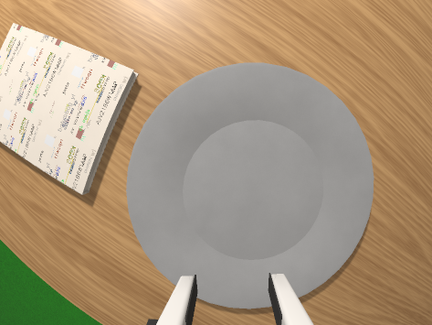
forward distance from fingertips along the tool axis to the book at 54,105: 101 millimeters
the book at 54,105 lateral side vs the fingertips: Left
